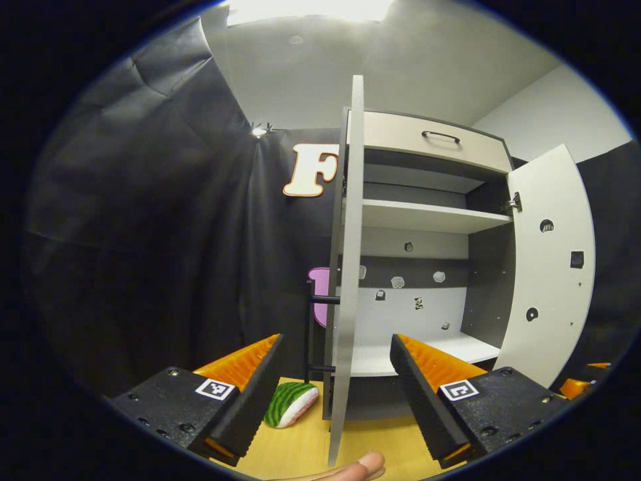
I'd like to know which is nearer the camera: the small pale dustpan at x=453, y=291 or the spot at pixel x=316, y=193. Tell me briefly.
I'd need a view that shows the small pale dustpan, and this one doesn't.

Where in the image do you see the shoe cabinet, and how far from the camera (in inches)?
x=428, y=140, 17.4 inches

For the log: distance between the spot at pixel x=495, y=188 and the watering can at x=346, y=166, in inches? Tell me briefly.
This photo doesn't show any watering can.

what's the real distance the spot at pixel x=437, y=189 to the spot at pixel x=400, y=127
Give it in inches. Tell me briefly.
Approximately 12.8 inches.

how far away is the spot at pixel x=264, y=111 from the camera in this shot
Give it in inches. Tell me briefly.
Its depth is about 41.9 inches.

